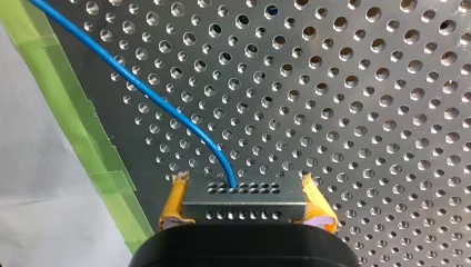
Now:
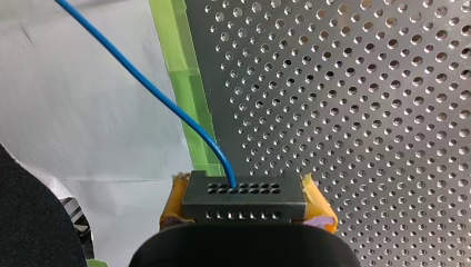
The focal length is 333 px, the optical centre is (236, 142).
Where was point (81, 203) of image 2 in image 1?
out of view
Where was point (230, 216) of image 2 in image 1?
moved
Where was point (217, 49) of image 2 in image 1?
[72, 1]
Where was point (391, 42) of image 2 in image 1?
out of view
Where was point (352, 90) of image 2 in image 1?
[281, 43]
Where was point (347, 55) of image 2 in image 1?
out of view
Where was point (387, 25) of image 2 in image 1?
out of view
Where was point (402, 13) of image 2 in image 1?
out of view
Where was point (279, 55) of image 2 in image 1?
out of view
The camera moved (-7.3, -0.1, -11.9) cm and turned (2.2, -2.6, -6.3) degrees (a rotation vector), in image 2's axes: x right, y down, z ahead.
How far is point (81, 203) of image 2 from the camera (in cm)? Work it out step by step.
In image 1: out of view, so can't triangulate
Depth ≈ 60.0 cm
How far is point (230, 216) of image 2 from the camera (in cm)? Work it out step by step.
In image 1: it moved, so can't triangulate
Depth ≈ 10.7 cm
